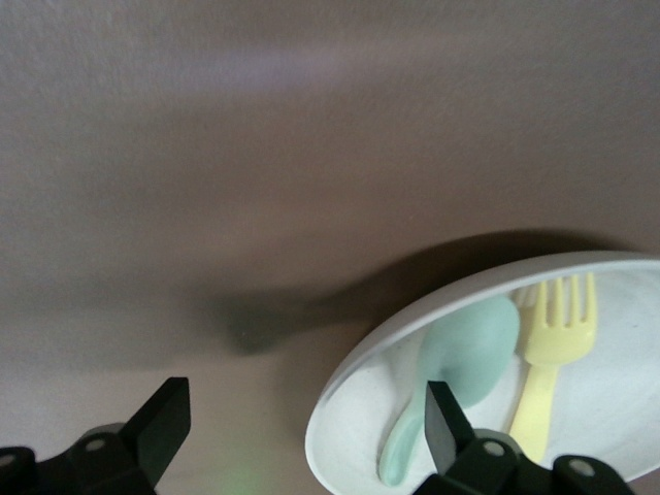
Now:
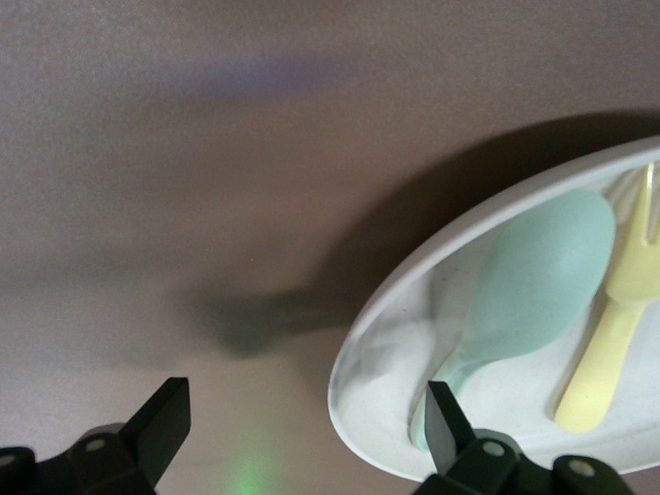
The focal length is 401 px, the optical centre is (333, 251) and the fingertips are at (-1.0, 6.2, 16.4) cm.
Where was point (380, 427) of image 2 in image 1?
[351, 466]
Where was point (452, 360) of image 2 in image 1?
[409, 410]
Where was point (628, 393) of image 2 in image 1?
[561, 434]
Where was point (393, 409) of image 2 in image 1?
[363, 451]
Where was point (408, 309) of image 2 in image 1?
[372, 371]
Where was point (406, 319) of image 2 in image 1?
[371, 377]
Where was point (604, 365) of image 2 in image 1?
[536, 413]
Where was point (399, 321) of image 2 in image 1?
[365, 379]
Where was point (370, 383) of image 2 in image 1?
[342, 429]
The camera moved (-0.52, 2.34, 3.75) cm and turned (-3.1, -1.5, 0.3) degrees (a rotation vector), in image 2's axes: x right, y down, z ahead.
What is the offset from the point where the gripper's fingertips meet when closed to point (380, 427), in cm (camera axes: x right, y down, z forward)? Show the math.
In image 1: (351, 466)
Lens distortion: small
Corrected for the turn = (351, 466) rotated by (3.1, 1.5, -0.3) degrees = (362, 439)
Parallax in x = 362 − 380 = -18 px
Pixels from centre = 362 − 333 = 29 px
Depth = (focal length × move right − pixels from centre × move ahead) / parallax = (401 × (-0.52) − 29 × 3.75) / (-18) = (-208.52 − 108.75) / (-18) = -317.27 / (-18) = 17.6 cm
Right of the camera = (x − centre x) × depth / focal length = (380 − 333) × 17.6 / 401 = 2.1 cm
Down from the camera = (y − centre y) × depth / focal length = (427 − 251) × 17.6 / 401 = 7.7 cm
From the fingertips = (right, down, depth) − fingertips = (2.1, 7.7, 17.6) − (-1.0, 6.2, 16.4) = (3.1, 1.5, 1.2) cm
Would closing now pinch that exact spot? maybe
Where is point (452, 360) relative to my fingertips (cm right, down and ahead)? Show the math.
In image 1: (409, 410)
Lens distortion: small
Corrected for the turn = (409, 410) rotated by (3.1, 1.5, -0.3) degrees = (419, 386)
Parallax in x = 419 − 452 = -33 px
Pixels from centre = 419 − 333 = 86 px
Depth = (focal length × move right − pixels from centre × move ahead) / parallax = (401 × (-0.52) − 86 × 3.75) / (-33) = (-208.52 − 322.5) / (-33) = -531.02 / (-33) = 16.1 cm
Right of the camera = (x − centre x) × depth / focal length = (452 − 333) × 16.1 / 401 = 4.8 cm
Down from the camera = (y − centre y) × depth / focal length = (360 − 251) × 16.1 / 401 = 4.4 cm
From the fingertips = (right, down, depth) − fingertips = (4.8, 4.4, 16.1) − (-1.0, 6.2, 16.4) = (5.8, -1.8, -0.3) cm
Would closing now pinch that exact spot? no
